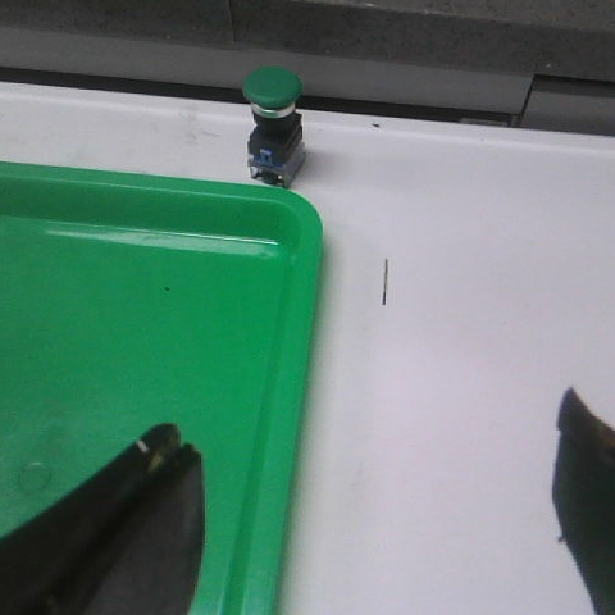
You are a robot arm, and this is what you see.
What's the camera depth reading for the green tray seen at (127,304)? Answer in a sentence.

By my estimate, the green tray seen at (127,304) is 15.2 inches from the camera.

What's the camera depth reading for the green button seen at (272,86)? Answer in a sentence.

By my estimate, the green button seen at (272,86) is 15.9 inches from the camera.

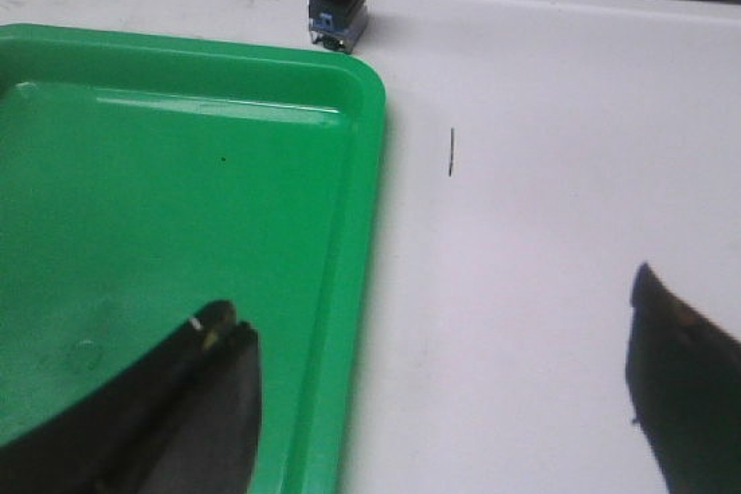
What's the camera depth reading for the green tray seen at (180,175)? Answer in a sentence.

By my estimate, the green tray seen at (180,175) is 15.2 inches from the camera.

